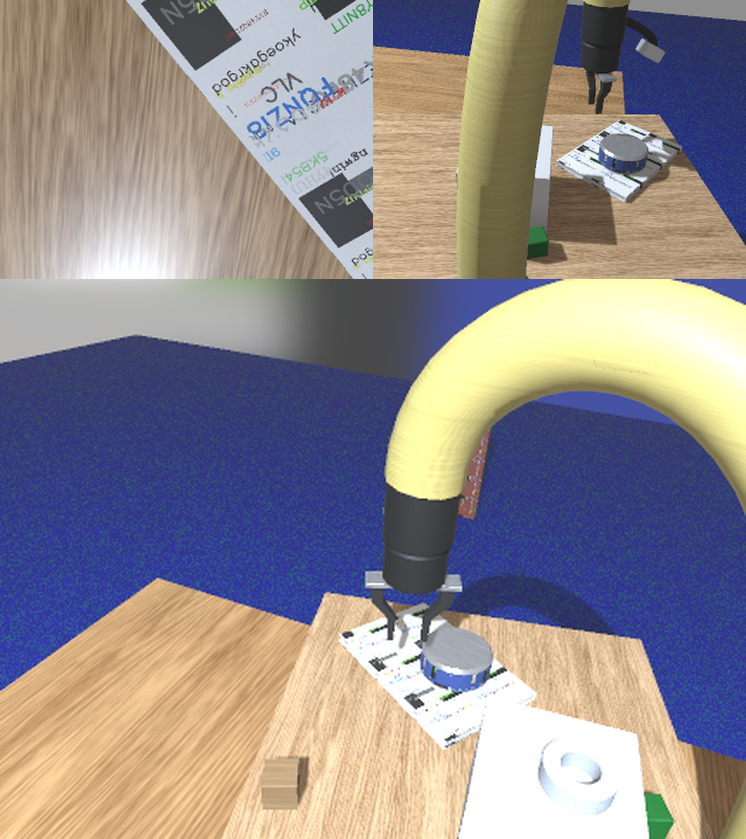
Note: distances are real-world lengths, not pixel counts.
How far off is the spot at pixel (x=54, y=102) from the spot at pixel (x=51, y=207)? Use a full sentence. A string stretched from the spot at pixel (x=51, y=207) to the spot at pixel (x=54, y=102) would measure 0.036m.
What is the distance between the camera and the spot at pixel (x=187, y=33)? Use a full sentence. The range from the camera to the spot at pixel (x=187, y=33) is 0.169m.
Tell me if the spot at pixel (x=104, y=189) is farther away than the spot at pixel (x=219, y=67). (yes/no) yes
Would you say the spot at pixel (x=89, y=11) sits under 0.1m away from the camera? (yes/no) no
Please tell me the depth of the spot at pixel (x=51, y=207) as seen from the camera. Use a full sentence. The camera sees the spot at pixel (x=51, y=207) at a depth of 0.210m.
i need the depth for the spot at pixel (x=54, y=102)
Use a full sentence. The spot at pixel (x=54, y=102) has a depth from the camera of 0.193m.
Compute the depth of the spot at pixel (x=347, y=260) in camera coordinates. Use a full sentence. The spot at pixel (x=347, y=260) has a depth from the camera of 0.199m.
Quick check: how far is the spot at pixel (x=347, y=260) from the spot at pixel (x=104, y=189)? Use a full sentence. The direct distance between the spot at pixel (x=347, y=260) and the spot at pixel (x=104, y=189) works out to 0.078m.
